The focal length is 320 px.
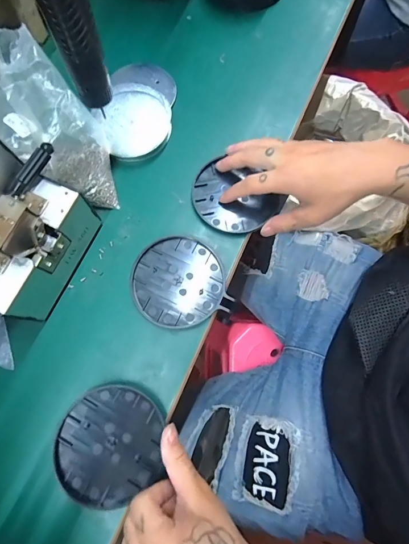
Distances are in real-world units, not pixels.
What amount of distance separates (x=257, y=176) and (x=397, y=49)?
0.65 metres

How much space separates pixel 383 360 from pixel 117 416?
0.29 meters

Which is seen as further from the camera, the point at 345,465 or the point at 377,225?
the point at 377,225

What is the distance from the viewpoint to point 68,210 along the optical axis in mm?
290

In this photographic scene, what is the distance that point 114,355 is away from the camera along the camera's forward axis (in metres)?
0.35

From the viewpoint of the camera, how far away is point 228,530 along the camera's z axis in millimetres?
268

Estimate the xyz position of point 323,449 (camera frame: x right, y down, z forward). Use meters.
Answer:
(0.148, 0.220, 0.430)

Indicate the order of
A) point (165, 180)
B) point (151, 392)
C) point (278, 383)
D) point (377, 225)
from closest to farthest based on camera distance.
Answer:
point (151, 392)
point (165, 180)
point (278, 383)
point (377, 225)

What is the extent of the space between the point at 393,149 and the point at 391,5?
59.1 cm

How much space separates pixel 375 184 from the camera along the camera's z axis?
29.8 cm

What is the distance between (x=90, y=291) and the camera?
0.35 m

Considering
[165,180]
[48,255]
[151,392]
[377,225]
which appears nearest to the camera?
[48,255]

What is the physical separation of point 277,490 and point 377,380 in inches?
7.44

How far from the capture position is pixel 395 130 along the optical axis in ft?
1.81

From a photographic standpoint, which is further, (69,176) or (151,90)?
(151,90)

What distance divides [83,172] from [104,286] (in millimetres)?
131

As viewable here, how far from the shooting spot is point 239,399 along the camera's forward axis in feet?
1.60

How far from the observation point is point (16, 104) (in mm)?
325

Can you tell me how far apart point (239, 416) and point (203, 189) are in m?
0.32

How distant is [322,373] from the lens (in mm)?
464

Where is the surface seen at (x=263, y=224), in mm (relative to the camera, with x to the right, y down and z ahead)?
(65, -55, 361)

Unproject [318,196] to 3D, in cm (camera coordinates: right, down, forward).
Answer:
(10.9, -7.4, 30.8)

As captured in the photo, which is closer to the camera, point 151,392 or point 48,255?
point 48,255
